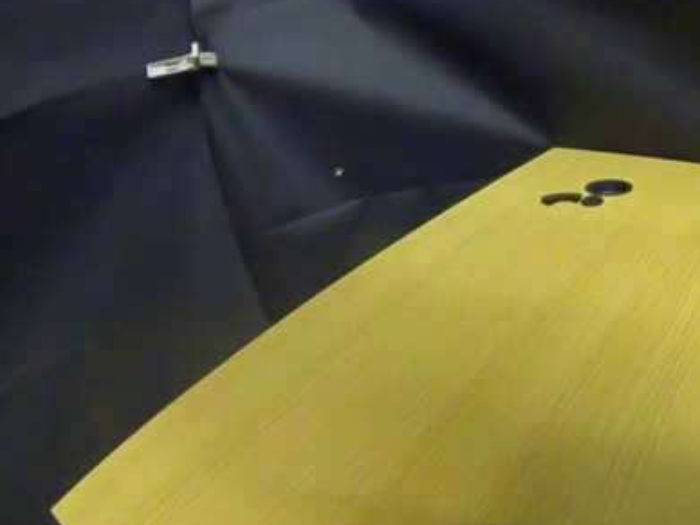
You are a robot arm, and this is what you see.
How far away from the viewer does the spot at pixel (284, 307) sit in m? 0.834
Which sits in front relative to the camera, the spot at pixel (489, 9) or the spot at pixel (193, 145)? spot at pixel (489, 9)
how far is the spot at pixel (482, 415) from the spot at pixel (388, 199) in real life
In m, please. 0.534
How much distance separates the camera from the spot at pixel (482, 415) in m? 0.318
